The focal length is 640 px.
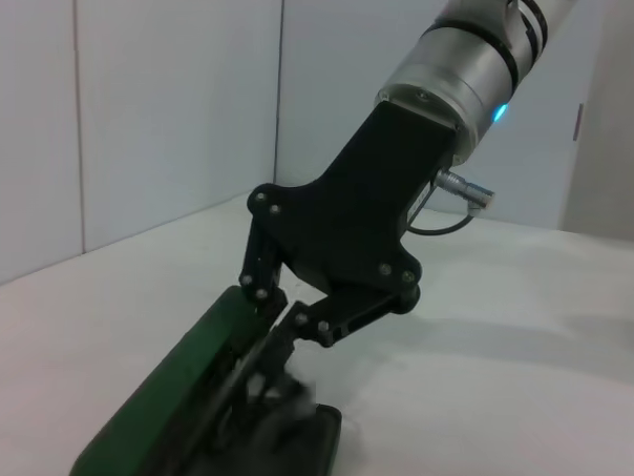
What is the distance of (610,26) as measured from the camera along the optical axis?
0.753 m

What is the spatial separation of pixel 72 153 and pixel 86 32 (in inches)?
4.02

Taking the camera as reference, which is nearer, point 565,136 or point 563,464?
point 563,464

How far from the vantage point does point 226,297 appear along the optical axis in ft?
1.016

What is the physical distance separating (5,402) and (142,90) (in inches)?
13.89

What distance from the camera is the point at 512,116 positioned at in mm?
792

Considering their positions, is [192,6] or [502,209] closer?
[192,6]

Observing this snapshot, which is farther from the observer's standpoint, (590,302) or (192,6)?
(192,6)

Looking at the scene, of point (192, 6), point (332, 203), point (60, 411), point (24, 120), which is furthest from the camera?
point (192, 6)

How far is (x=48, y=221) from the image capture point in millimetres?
538

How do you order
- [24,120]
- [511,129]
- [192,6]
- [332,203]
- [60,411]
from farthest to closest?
[511,129] > [192,6] > [24,120] > [60,411] > [332,203]

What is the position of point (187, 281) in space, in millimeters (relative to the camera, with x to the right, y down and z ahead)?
(-111, 37, 547)

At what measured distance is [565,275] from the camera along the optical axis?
2.085 ft

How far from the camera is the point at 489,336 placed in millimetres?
485

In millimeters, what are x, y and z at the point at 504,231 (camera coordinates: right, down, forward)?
(226, -8, 779)

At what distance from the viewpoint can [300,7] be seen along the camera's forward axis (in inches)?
34.49

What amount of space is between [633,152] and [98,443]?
0.772 metres

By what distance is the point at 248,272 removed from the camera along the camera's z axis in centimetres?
31.2

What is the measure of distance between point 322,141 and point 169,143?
0.924 ft

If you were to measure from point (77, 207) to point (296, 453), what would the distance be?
354 millimetres

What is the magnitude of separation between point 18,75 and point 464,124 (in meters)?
0.344

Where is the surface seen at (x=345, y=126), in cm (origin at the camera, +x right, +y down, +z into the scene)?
(4.0, -15.4, 88.5)

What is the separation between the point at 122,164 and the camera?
61.3 centimetres
